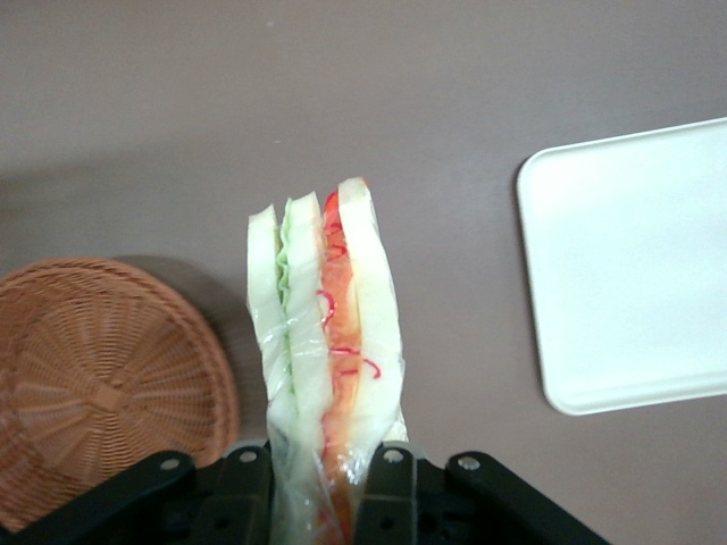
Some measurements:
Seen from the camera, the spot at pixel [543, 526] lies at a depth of 0.09 meters.
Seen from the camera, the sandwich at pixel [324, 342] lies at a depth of 0.14 meters.
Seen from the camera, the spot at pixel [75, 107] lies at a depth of 0.44 meters.
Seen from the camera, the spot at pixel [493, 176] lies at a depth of 0.43 meters.
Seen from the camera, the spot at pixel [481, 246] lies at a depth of 0.44 meters.
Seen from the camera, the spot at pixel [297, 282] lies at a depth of 0.15 meters.
